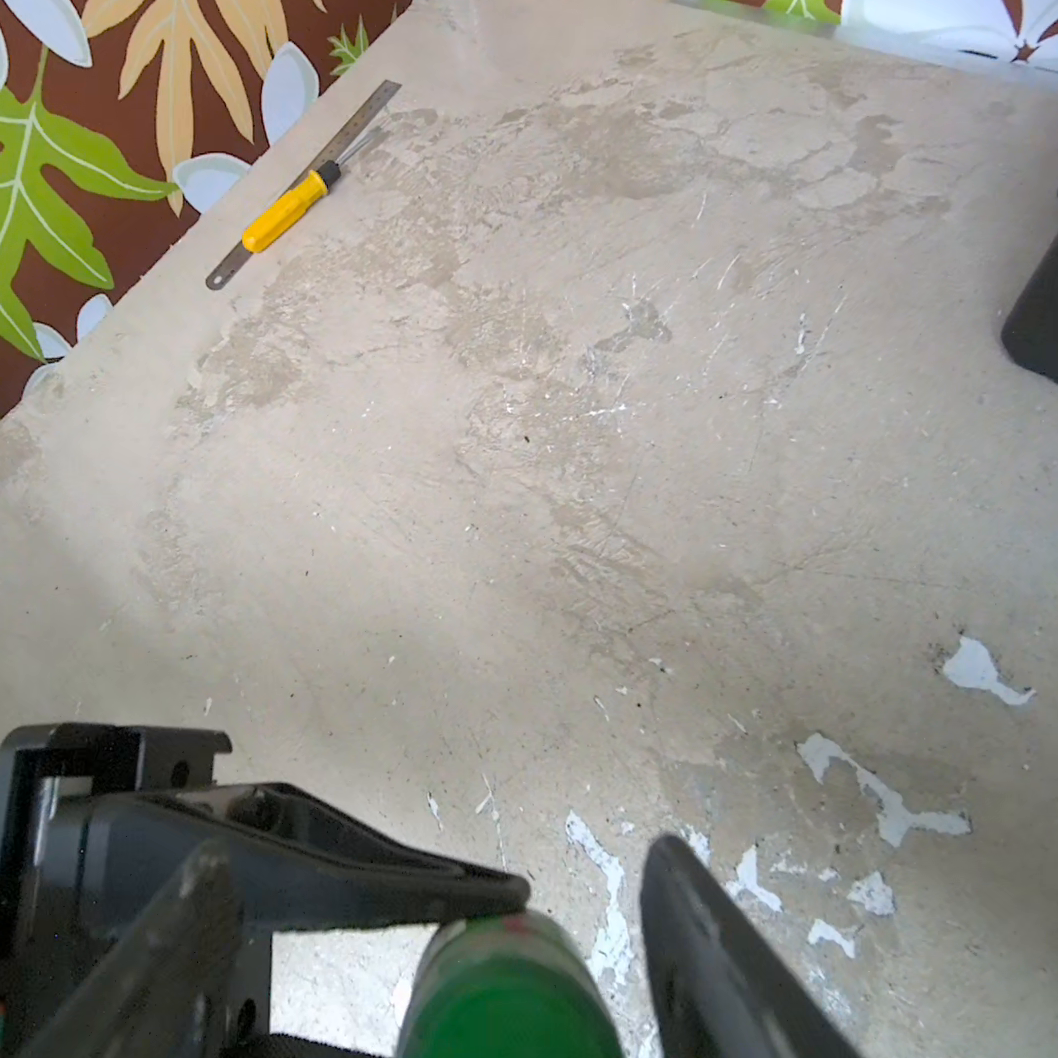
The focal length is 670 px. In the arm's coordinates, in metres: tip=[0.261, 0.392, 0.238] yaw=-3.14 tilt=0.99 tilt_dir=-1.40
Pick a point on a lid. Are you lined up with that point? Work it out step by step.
Lid: at (516, 1006)
Going straight down, the gripper lands at: (484, 883)
Offset right in the image ≈ 0.010 m
Offset up in the image ≈ -0.014 m
Image right, in the arm's axes = (cos(yaw), sin(yaw)) = (cos(-3.14), sin(-3.14)) = (-1.000, -0.002)
Image up, in the arm's axes = (-sin(yaw), cos(yaw)) = (0.002, -1.000)
Move = offset right × image right + offset up × image up = 0.010 × (-1.000, -0.002) + (-0.014) × (0.002, -1.000) = (-0.010, 0.014) m
Goal = tip + move = (0.261, 0.392) + (-0.010, 0.014) = (0.251, 0.406) m
Length of the move = √((-0.010)² + 0.014²) = 0.017 m
Lined up (within 0.02 m)? 0.017 < 0.02, so yes
